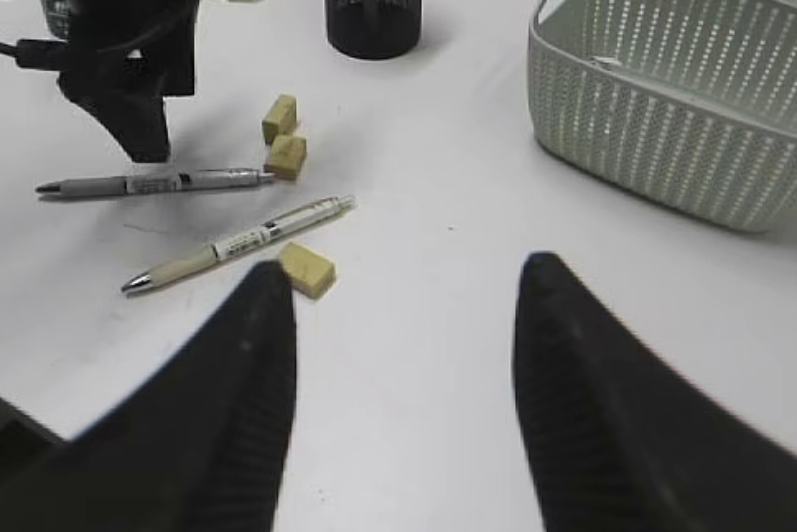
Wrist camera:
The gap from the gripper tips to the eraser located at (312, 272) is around 13.4 in.
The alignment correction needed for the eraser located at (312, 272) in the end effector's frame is 2.0 in left and 7.0 in down.
